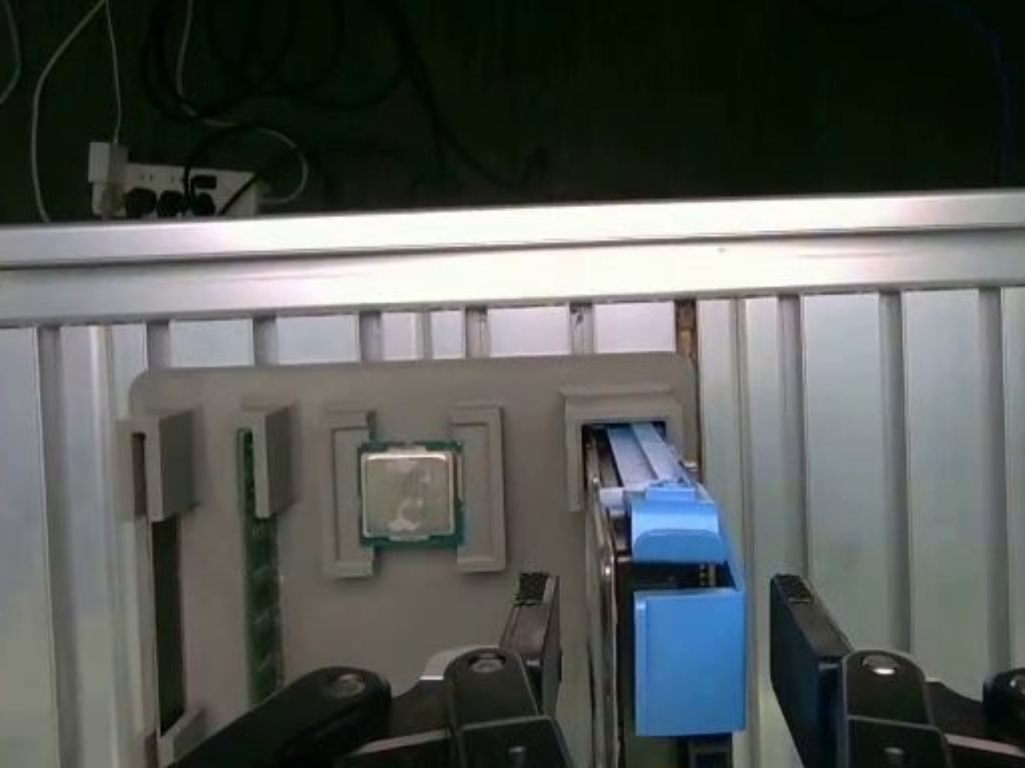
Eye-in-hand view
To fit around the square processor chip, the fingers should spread 4 cm.
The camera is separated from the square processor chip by 28 cm.
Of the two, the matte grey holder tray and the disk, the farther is the matte grey holder tray.
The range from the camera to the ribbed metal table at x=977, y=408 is 31 cm.
